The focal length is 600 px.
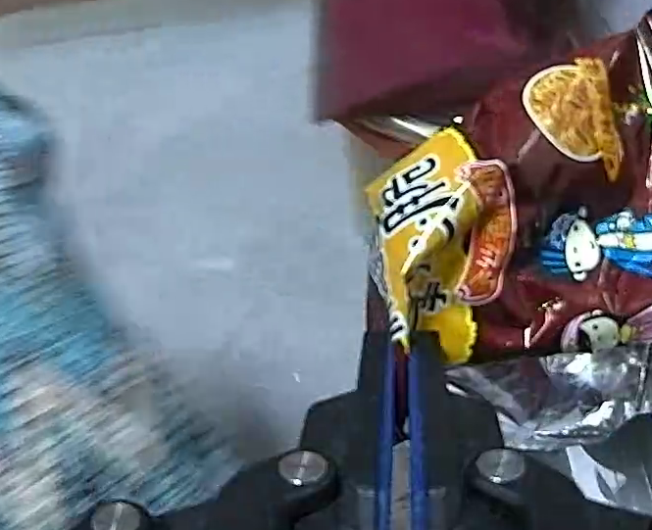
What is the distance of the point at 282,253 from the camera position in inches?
31.15

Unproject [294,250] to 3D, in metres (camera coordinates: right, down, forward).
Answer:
(-0.042, -0.019, 0.795)

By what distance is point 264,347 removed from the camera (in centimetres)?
72.1

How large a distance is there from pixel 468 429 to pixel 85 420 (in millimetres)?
147

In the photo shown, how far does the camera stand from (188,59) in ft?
3.310

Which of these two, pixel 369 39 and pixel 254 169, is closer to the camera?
pixel 369 39

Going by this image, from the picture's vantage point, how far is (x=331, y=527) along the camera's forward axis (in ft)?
0.246

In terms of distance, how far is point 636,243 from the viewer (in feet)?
0.418

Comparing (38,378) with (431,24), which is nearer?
(38,378)

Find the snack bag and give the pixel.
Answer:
[616, 216]

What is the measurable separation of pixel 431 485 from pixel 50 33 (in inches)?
47.13

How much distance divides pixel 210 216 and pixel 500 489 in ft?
2.557

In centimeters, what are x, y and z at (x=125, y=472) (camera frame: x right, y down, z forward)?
(-6.6, 6.9, 18.2)

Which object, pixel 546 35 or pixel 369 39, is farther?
pixel 369 39

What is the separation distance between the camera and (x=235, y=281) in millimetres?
769

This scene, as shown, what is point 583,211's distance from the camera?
12.9cm

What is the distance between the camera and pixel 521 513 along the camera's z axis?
0.233ft

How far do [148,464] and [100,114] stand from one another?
2.875ft
